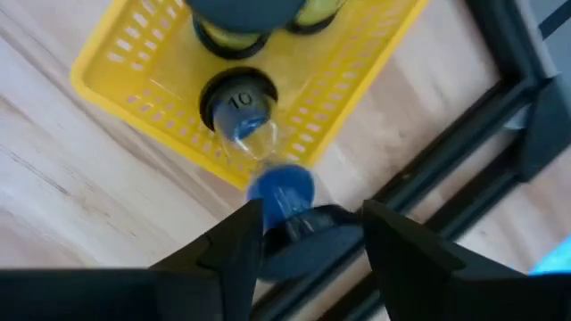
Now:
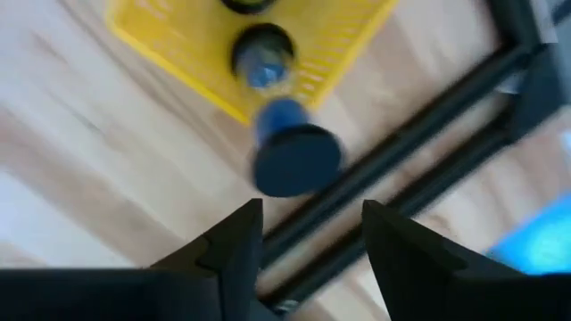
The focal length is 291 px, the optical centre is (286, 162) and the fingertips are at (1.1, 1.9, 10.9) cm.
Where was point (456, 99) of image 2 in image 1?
[462, 137]
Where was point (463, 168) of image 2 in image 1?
[475, 208]
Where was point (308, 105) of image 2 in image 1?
[305, 162]
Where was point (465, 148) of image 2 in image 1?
[475, 187]
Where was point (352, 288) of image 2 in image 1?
out of view
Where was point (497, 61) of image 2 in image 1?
[501, 97]
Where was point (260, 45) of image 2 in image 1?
[241, 92]
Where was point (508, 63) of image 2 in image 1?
[513, 98]
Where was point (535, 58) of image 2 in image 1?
[541, 91]
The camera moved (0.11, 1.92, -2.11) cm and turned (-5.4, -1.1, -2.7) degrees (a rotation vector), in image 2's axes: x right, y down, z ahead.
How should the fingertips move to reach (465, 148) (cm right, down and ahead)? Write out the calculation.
Match in image 1: (475, 187)
Lens distortion: small
Without the rotation = (475, 187) rotated by (5.4, 1.1, 2.7) degrees = (481, 169)
Disparity in y = 169 − 148 = 21 px
Pixels from centre = 169 − 162 = 7 px
Depth = (focal length × move down − pixels from centre × move ahead) / disparity = (291 × 1.92 − 7 × (-2.11)) / 21 = (558.72 − (-14.77)) / 21 = 573.49 / 21 = 27.3 cm
Right of the camera ≈ 17.0 cm
Down from the camera ≈ -1.3 cm
From the fingertips = (right, down, depth) − fingertips = (17.0, -1.3, 27.3) − (1.1, 1.9, 10.9) = (15.9, -3.2, 16.4) cm
Between the fingers? no
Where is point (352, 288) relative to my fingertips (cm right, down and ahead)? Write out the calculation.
Match in image 1: out of view, so can't triangulate
Depth by eye ≈ 29.1 cm
Right of the camera = (x − centre x) × depth / focal length = (352 − 286) × 29.1 / 291 = 6.6 cm
Down from the camera = (y − centre y) × depth / focal length = (288 − 162) × 29.1 / 291 = 12.6 cm
From the fingertips = (right, down, depth) − fingertips = (6.6, 12.6, 29.1) − (1.1, 1.9, 10.9) = (5.5, 10.7, 18.2) cm
Between the fingers? no
